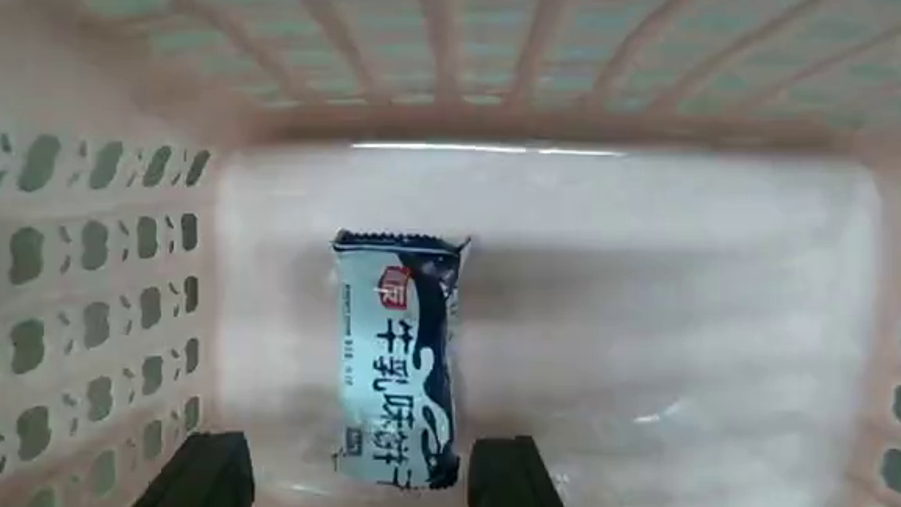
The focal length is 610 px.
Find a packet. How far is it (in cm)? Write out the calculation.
Position in the image: (398, 280)
Edges: (390, 483), (400, 235)
Size in the image = sqrt((400 - 390)**2 + (483 - 235)**2) = 248 px
Real size ~ 8.7 cm
Depth = focal length * real size / size in the image = 610 * 8.7 / 248 = 21.4 cm
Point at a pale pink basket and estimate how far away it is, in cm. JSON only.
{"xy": [628, 85], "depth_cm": 16.4}
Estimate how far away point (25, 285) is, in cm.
14.1
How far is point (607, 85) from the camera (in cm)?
16.5
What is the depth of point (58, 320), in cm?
15.3
